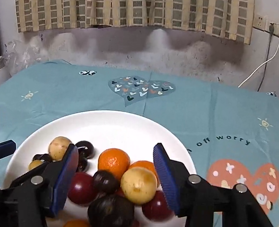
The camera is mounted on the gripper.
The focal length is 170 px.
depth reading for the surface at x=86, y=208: 17.7 cm
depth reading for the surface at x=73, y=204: 17.8 cm
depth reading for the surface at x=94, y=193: 17.1 cm
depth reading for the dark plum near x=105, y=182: 16.3 cm
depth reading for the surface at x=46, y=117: 30.9 cm
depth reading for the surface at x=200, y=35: 80.0 cm
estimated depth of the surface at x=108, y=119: 29.1 cm
